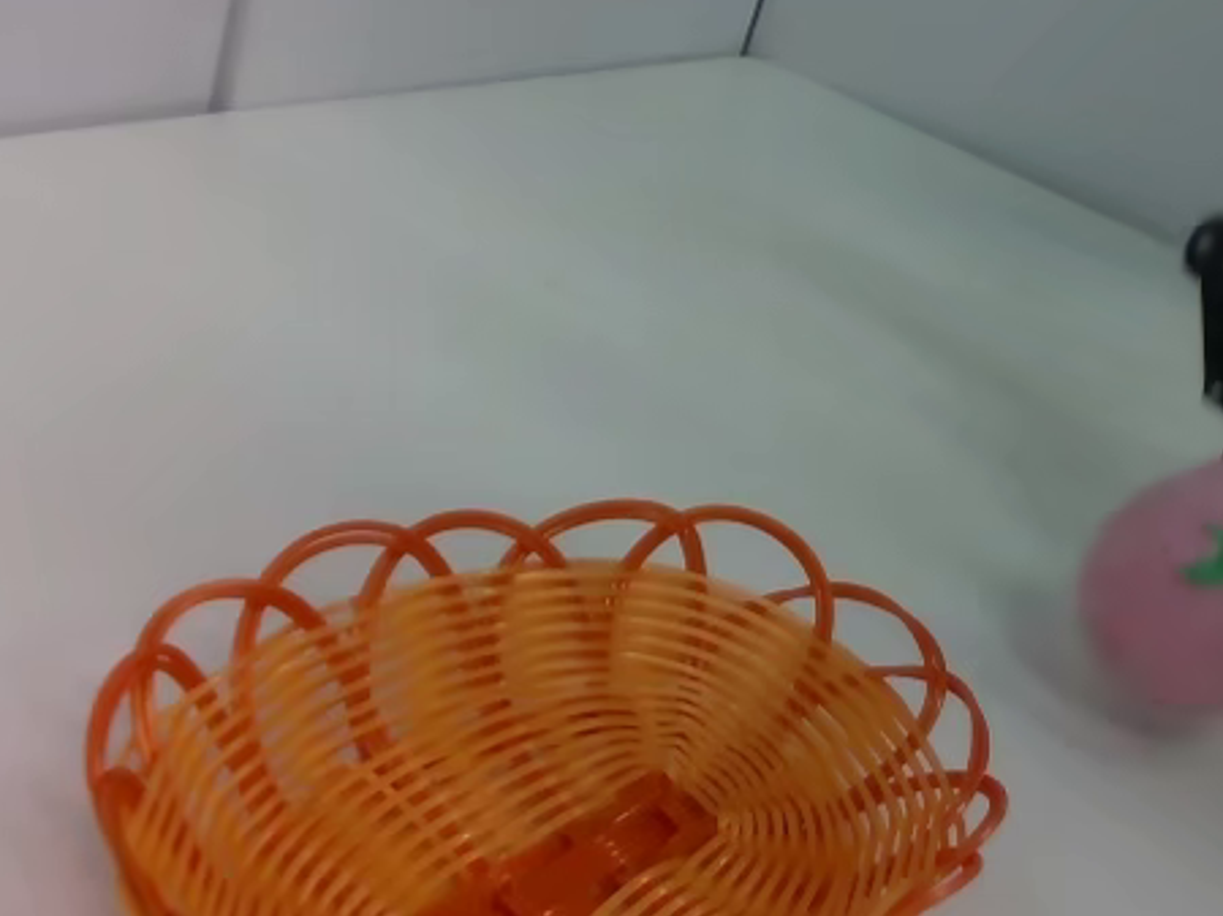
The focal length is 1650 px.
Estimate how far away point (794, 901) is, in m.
0.303
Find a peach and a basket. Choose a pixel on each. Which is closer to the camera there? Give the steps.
Peach: pixel (1208, 612), depth ≈ 38.5 cm
Basket: pixel (531, 792), depth ≈ 30.9 cm
Depths: 30.9 < 38.5
Answer: basket
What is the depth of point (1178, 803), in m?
0.393
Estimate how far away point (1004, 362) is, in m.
0.615
